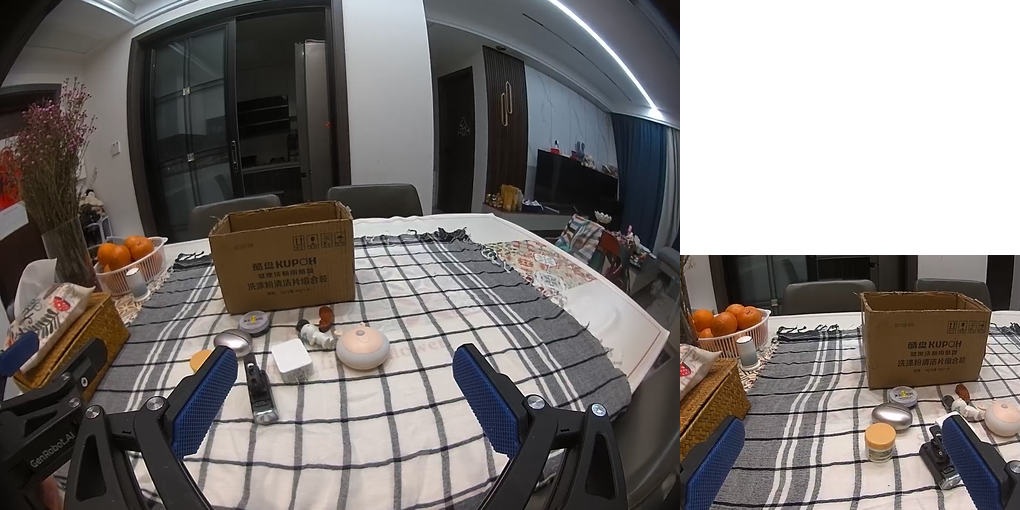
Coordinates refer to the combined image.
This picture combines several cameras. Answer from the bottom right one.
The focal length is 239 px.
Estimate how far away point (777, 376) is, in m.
0.496
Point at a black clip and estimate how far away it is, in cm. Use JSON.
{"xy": [939, 460], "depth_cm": 25.5}
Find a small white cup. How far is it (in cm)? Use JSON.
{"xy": [747, 352], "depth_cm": 51.9}
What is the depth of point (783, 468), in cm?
28.6
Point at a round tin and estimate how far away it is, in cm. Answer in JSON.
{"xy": [903, 396], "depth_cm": 38.7}
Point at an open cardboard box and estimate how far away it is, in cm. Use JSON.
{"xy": [925, 341], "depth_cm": 39.0}
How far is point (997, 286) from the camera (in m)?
2.979
